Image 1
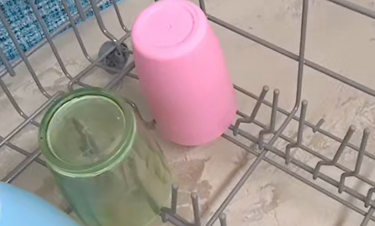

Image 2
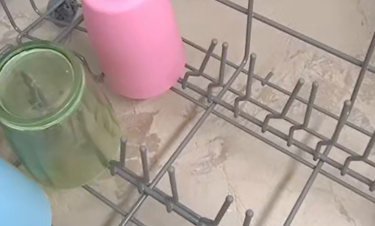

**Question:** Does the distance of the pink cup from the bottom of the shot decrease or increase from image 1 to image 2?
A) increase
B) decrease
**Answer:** A

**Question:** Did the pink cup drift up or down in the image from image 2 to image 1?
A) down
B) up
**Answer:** A

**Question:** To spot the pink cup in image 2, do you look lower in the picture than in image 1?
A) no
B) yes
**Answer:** A

